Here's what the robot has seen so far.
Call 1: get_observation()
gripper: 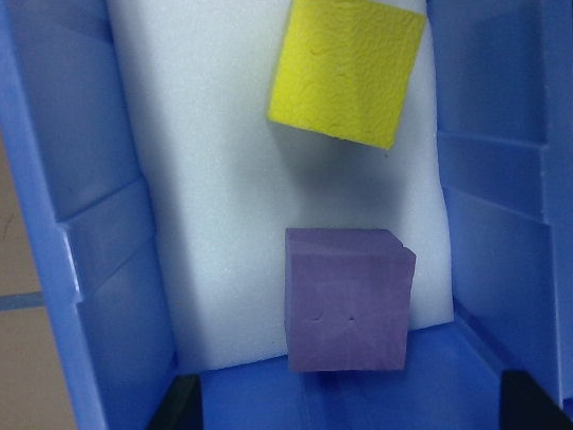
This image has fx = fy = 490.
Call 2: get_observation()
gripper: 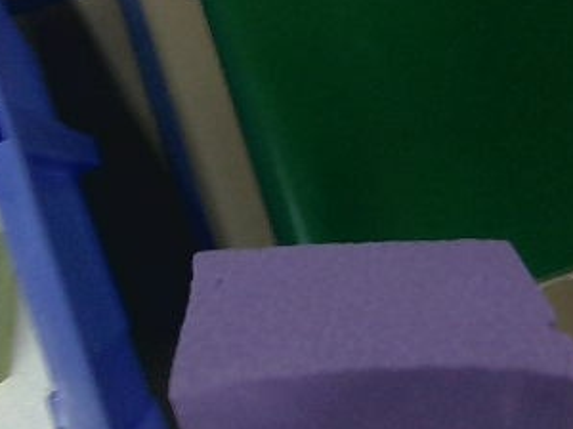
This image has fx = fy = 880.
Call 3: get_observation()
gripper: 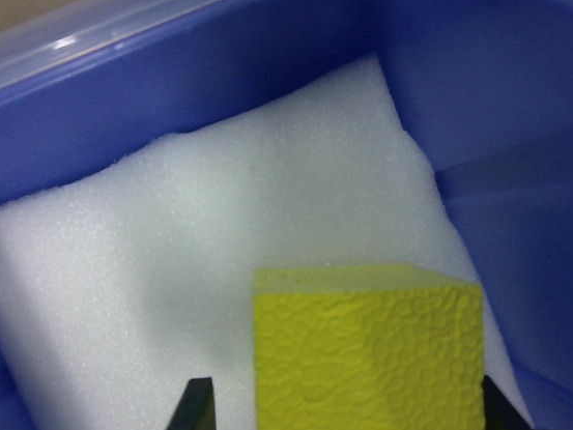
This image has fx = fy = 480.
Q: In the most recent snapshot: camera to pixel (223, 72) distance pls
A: 16.4 centimetres
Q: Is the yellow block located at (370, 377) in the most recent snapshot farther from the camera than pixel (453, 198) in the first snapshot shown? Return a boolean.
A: False
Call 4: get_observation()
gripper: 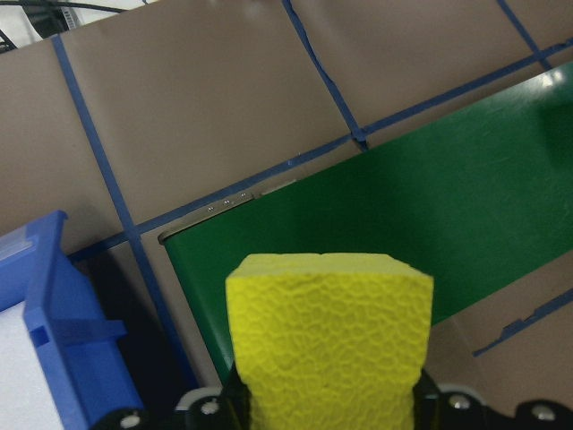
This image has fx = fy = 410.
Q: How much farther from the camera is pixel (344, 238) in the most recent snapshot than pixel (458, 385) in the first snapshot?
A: 7.3 centimetres
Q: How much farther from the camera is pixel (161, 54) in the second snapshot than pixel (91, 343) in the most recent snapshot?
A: 11.6 centimetres
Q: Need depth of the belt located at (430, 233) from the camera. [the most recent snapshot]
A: 33.2 centimetres
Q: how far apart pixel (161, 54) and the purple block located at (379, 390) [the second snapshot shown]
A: 30.3 centimetres
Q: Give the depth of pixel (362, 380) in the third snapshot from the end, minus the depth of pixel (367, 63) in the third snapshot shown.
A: -5.8 centimetres
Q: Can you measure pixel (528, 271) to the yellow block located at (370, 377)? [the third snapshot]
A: 6.4 centimetres
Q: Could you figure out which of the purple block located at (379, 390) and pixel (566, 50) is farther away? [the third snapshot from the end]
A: Pixel (566, 50)
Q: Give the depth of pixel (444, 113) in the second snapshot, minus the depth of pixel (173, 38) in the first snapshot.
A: 7.6 centimetres
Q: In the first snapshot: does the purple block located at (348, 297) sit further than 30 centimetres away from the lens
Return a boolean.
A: False
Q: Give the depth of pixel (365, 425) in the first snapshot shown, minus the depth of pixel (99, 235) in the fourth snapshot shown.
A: -15.1 centimetres
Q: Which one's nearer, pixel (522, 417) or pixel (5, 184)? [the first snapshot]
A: Pixel (522, 417)
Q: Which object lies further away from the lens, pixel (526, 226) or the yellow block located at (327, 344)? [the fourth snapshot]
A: Pixel (526, 226)
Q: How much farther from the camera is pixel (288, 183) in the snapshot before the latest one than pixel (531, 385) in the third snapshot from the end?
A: 5.1 centimetres
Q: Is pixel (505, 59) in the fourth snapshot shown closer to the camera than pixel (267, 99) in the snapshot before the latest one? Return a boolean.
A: False
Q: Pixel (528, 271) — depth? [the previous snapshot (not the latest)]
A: 14.5 centimetres
